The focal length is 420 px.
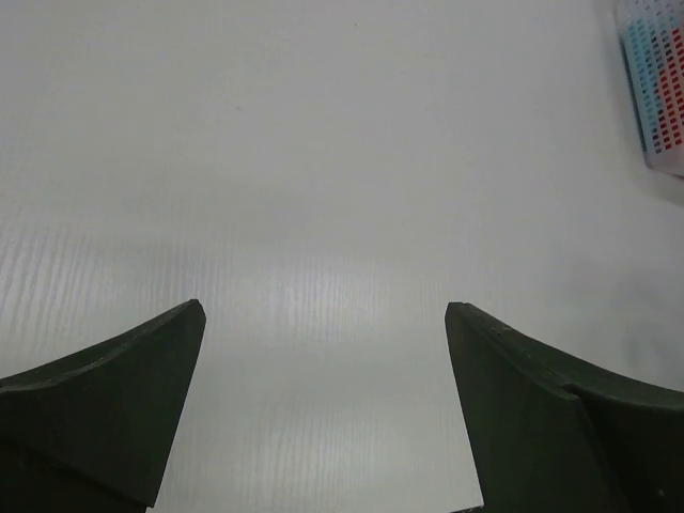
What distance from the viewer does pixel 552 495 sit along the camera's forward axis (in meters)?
0.079

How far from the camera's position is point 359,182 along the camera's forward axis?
1.101ft

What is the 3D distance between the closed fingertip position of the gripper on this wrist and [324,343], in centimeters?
14.9

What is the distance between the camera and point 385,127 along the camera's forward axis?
1.184 feet

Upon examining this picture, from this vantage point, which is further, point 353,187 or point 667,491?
point 353,187

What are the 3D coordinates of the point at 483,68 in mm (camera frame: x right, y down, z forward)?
(150, -208, 449)

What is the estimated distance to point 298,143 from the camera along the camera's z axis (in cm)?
31.5

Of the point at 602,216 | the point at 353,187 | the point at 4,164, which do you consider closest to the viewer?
the point at 4,164

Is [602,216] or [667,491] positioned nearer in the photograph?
[667,491]

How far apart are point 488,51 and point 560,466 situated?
48.6 cm

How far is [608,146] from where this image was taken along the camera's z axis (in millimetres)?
555

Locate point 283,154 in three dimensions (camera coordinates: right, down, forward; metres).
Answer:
(-0.045, -0.079, 0.307)

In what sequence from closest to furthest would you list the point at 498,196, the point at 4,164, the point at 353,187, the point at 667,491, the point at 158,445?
the point at 667,491 → the point at 158,445 → the point at 4,164 → the point at 353,187 → the point at 498,196

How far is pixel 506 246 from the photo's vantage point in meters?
0.409

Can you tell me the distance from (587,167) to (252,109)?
1.398 feet

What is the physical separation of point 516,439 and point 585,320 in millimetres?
423

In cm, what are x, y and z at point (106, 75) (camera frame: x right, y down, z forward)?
(-14.8, -11.5, 25.6)

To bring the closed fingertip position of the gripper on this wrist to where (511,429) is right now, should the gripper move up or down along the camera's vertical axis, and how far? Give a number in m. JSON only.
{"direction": "down", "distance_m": 0.020}

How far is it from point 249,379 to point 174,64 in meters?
0.215

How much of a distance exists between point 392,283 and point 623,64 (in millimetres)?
581

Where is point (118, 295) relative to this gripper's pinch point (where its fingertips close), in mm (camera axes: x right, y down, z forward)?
(-122, 0, 87)

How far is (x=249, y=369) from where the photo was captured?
0.264 metres

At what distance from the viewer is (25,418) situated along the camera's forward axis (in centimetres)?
6.4

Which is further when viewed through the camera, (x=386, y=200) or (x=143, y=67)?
(x=386, y=200)

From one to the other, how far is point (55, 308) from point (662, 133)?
73.8 centimetres

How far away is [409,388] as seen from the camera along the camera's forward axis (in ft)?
1.055

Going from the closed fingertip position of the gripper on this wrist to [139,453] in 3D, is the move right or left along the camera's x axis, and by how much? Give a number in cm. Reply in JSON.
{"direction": "left", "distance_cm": 4.4}
